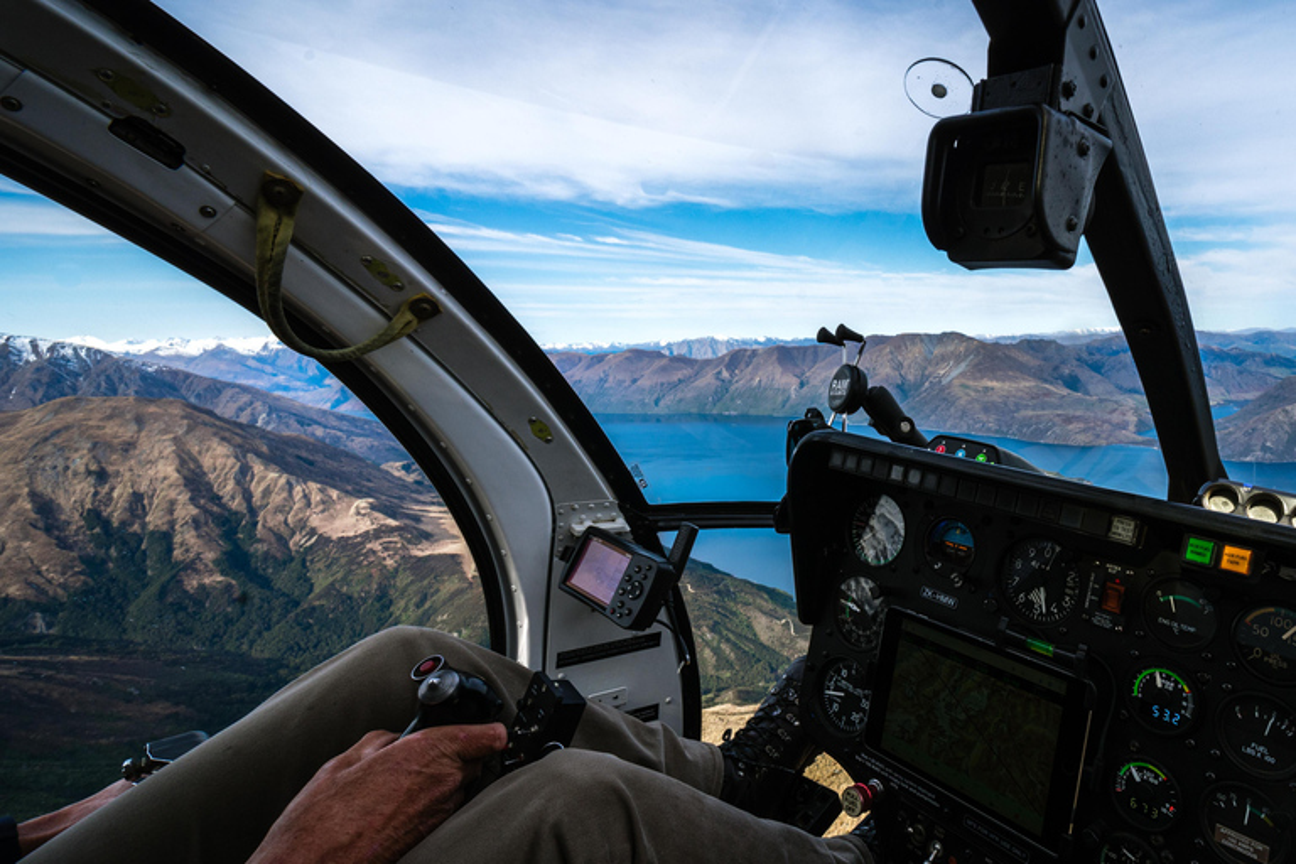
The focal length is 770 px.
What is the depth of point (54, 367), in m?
0.773
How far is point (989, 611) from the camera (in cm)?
68.2
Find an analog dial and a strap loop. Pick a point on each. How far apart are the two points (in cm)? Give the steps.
Analog dial: at (1040, 581), depth ≈ 65.6 cm
Strap loop: at (272, 277), depth ≈ 68.8 cm
Offset in the image plane ≈ 72.1 cm
Depth offset = 68.8 - 65.6 = 3.2 cm
Straight-line distance = sqrt(offset in the image plane^2 + depth offset^2) = sqrt(72.1^2 + 3.2^2) = 72.2 cm
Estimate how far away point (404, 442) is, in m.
0.881
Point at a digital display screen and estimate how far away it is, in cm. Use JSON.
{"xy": [981, 724], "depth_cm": 66.3}
